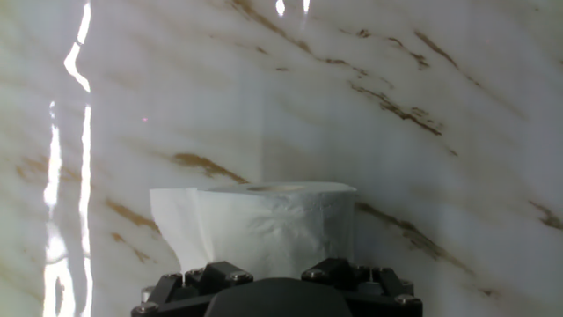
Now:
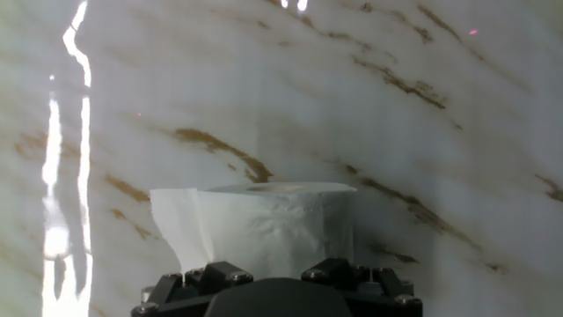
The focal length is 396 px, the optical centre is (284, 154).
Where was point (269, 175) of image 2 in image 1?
hidden
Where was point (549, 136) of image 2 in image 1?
[544, 163]
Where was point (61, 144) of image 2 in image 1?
[61, 168]
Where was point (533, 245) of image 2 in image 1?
[527, 270]
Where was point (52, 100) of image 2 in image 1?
[53, 124]
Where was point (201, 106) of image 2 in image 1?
[200, 130]
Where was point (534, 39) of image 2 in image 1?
[530, 66]
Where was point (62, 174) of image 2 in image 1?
[63, 197]
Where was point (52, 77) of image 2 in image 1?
[53, 102]
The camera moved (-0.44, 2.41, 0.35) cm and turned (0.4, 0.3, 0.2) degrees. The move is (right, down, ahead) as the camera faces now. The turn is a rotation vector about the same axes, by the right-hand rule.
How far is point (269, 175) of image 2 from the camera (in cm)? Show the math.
Same point in image 1: hidden, so can't triangulate
Depth ≈ 34.7 cm
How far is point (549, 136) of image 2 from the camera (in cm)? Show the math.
Same point in image 1: (544, 163)
Lens distortion: small
With the camera's turn undone = (544, 163) rotated by (-0.4, -0.3, -0.2) degrees = (541, 165)
Parallax in y = 165 - 136 = 29 px
Pixels from centre = 165 - 154 = 11 px
Depth = (focal length × move down - pixels from centre × move ahead) / parallax = (396 × 2.41 - 11 × 0.35) / 29 = (954.36 - 3.85) / 29 = 950.51 / 29 = 32.8 cm
